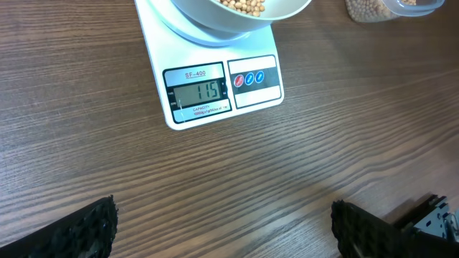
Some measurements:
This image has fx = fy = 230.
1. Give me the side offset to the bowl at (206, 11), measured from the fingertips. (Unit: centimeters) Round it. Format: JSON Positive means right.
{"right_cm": -2}
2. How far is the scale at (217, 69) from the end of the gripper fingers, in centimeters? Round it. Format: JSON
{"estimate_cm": 19}
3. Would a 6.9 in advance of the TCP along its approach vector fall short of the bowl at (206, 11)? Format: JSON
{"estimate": false}
